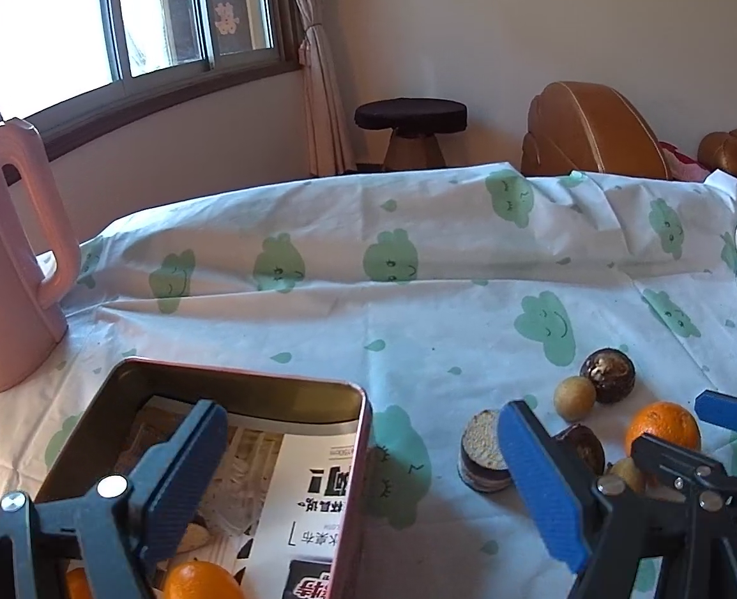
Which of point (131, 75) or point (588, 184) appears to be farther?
point (131, 75)

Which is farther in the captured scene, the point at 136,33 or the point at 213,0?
the point at 213,0

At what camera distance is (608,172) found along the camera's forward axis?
940 millimetres

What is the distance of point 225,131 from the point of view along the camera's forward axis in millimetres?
1489

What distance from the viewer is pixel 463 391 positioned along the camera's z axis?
22.2cm

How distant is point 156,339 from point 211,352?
56 millimetres

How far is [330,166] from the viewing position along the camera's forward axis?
222.5cm

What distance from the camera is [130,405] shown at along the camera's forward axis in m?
0.201

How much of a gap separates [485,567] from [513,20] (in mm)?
2474

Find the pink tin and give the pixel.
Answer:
[337, 535]

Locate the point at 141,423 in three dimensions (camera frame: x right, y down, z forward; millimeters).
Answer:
(-140, 76, 203)

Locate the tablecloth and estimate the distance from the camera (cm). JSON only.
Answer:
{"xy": [436, 311], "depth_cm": 27.9}

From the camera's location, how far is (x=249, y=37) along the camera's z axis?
65.15 inches

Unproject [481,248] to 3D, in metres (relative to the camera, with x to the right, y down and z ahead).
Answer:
(0.092, -0.041, 0.307)

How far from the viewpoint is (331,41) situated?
6.651ft

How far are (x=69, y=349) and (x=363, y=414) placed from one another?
11.27 inches

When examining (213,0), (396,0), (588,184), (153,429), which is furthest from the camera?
(396,0)

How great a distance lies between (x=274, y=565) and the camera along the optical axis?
144mm

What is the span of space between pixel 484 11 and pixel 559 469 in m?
2.464
